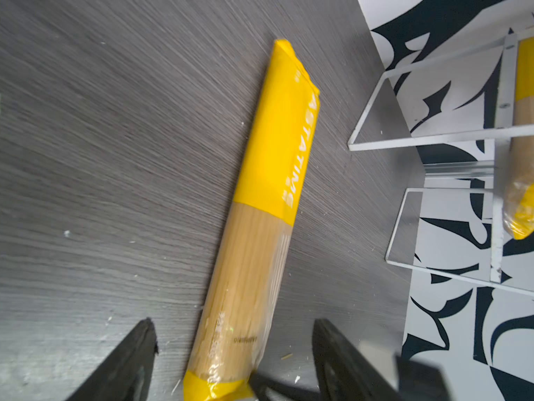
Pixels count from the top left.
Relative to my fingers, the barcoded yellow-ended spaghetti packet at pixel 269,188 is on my right.
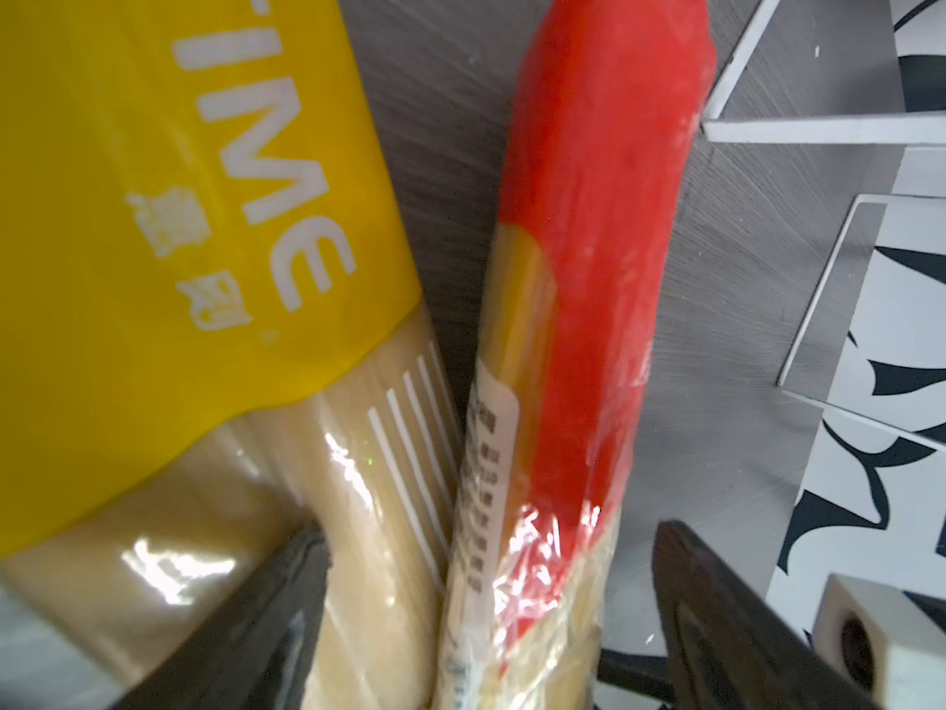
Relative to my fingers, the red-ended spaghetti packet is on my right.
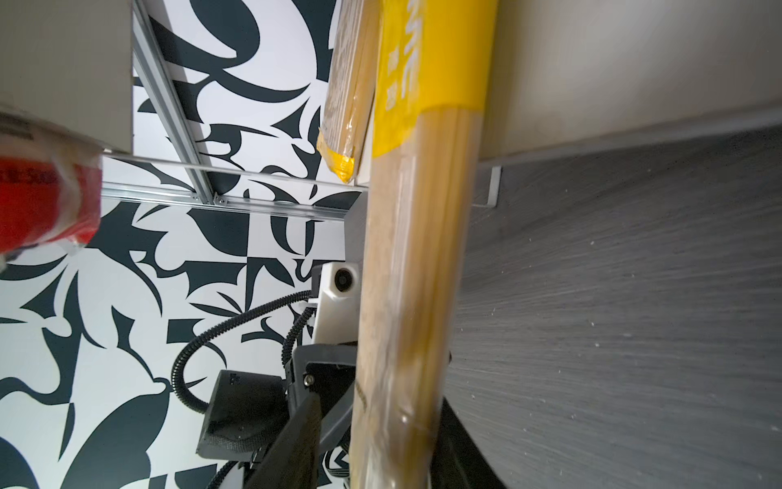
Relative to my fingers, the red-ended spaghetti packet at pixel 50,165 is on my left.
